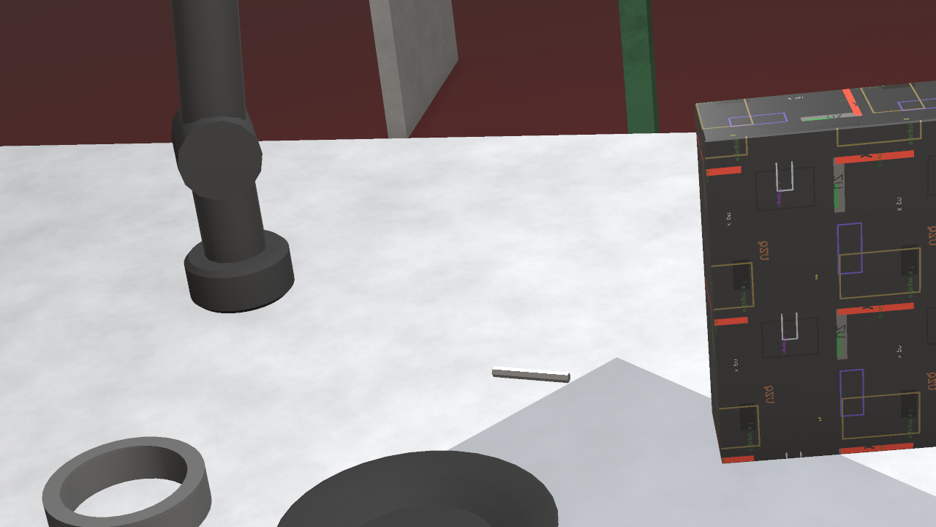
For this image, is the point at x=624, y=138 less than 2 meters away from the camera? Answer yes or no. Yes.
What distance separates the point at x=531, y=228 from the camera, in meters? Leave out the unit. 1.3
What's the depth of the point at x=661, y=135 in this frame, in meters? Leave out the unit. 1.5
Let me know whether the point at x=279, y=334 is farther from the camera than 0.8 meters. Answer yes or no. Yes.
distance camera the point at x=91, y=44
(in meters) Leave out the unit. 4.5
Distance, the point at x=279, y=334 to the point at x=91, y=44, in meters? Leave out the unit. 3.5
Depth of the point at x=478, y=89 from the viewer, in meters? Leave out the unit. 3.9
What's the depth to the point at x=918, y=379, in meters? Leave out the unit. 1.0
